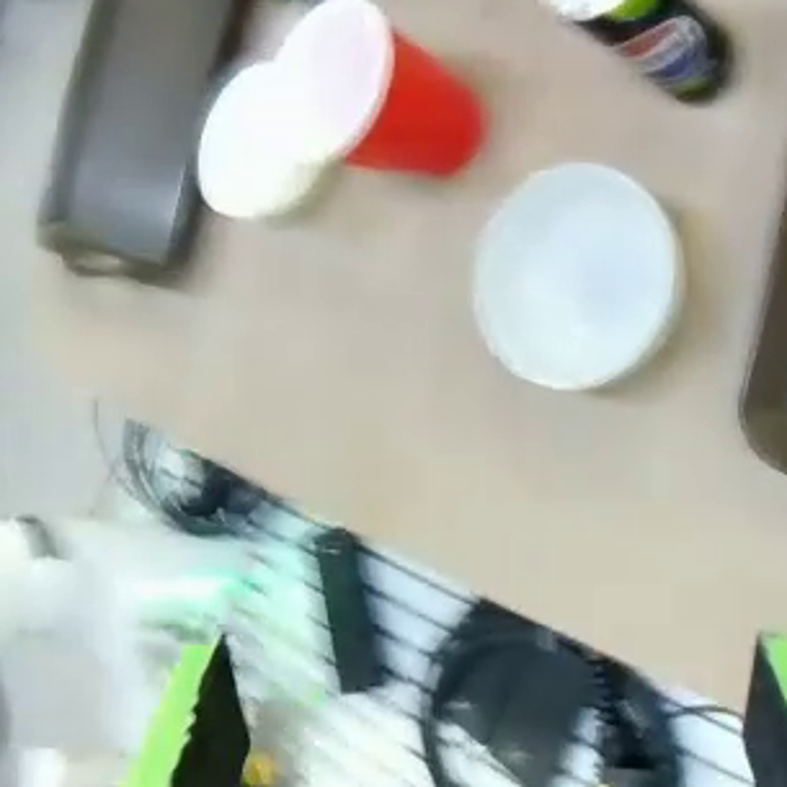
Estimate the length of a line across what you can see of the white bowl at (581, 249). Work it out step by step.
Real size ≈ 11.4 cm
Opposite edges: (501, 205), (651, 354)
Size in pixels = √((651 − 501)² + (354 − 205)²) = 211 px
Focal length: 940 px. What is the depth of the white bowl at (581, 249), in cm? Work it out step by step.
Depth = focal length × real size ÷ size in pixels = 940 × 11.4 ÷ 211 = 50.8 cm
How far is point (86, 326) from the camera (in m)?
0.877
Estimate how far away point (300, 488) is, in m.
0.655
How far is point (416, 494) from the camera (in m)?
0.585
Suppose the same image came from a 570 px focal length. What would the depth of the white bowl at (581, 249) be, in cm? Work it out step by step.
Depth = focal length × real size ÷ size in pixels = 570 × 11.4 ÷ 211 = 30.8 cm
